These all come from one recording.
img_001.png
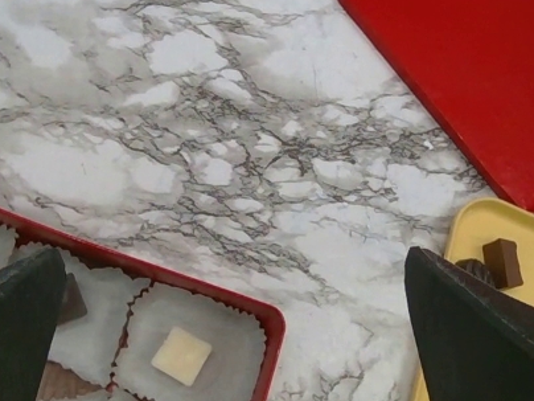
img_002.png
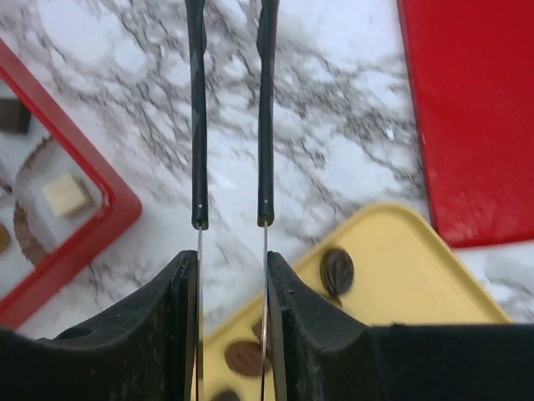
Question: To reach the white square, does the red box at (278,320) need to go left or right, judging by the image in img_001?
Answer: left

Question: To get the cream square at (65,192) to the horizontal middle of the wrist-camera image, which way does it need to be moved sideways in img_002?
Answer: right

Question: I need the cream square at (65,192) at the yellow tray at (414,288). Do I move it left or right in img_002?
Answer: right

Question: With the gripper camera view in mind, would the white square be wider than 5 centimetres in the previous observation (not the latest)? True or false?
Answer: false

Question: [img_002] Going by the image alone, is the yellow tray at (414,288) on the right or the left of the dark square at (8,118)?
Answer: right

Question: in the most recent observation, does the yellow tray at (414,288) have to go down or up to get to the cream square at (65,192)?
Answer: up

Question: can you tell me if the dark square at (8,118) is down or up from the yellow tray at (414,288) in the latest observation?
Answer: up

